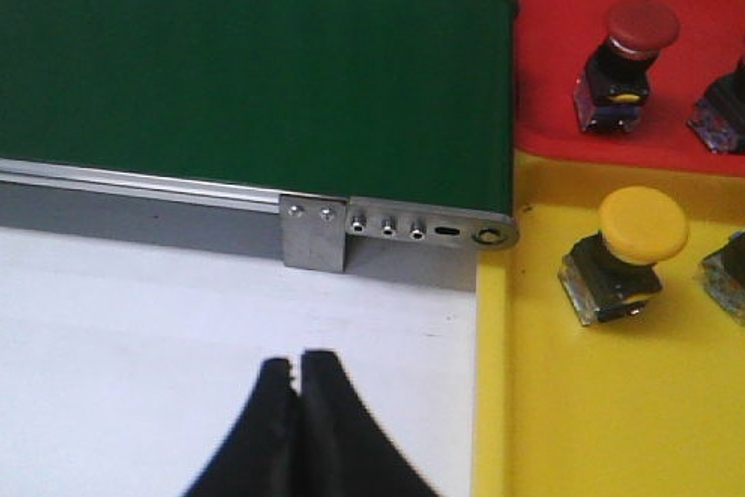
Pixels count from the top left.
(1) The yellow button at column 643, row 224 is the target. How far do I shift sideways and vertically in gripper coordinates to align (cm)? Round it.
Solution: 15 cm to the right, then 5 cm down
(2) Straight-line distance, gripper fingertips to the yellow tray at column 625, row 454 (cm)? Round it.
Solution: ~29 cm
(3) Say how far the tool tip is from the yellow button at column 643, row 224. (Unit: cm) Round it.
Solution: ~26 cm
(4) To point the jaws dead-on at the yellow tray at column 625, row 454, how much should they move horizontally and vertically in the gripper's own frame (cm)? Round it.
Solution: 15 cm to the right, then 16 cm down
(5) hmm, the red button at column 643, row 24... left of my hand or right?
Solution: right
